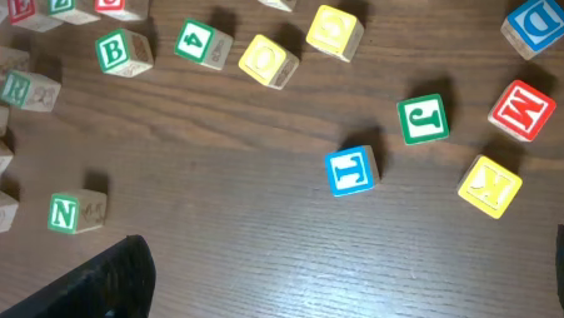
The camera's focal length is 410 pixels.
**Scrolling through this picture from its upper end, which of the cube located at (268, 61) or the yellow block located at (490, 185) do you come across first?**
the cube

**Which arrow key, right or left, moves a cursor on this image from the cube located at (268, 61) toward the yellow block located at (490, 185)?**
right

**If this photo were flipped horizontally, left to right, would the yellow block located at (490, 185) be on the right or left side of the cube located at (268, 61)?**
left

**Sweeping upward from the bottom border of the picture, would the yellow block located at (490, 185) be reached before the cube located at (268, 61)?**
yes

